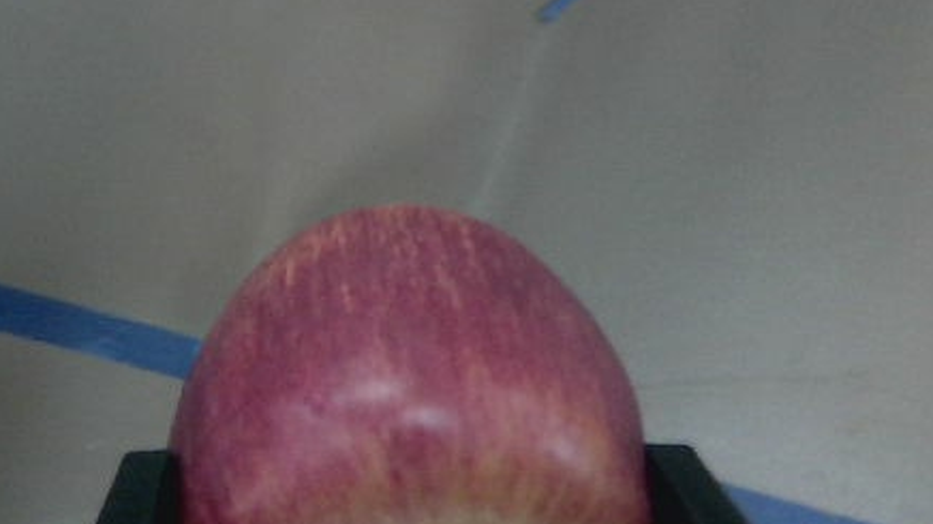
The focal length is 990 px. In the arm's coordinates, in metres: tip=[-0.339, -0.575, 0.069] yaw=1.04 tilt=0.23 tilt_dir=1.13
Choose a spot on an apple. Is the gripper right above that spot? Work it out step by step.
Apple: at (409, 443)
Spot straight below the gripper: (403, 487)
Error right in the image ≈ -0.008 m
Error up in the image ≈ 0.019 m
Image right, in the arm's axes = (cos(yaw), sin(yaw)) = (cos(1.04), sin(1.04)) = (0.506, 0.862)
Image up, in the arm's axes = (-sin(yaw), cos(yaw)) = (-0.862, 0.506)
Move = error right × image right + error up × image up = -0.008 × (0.506, 0.862) + 0.019 × (-0.862, 0.506) = (-0.020, 0.003) m
Target = tip + move = (-0.339, -0.575) + (-0.020, 0.003) = (-0.359, -0.572) m
Length of the move = √((-0.020)² + 0.003²) = 0.02022 m
Lined up (within 0.02 m)? 0.02022 ≥ 0.02, so no
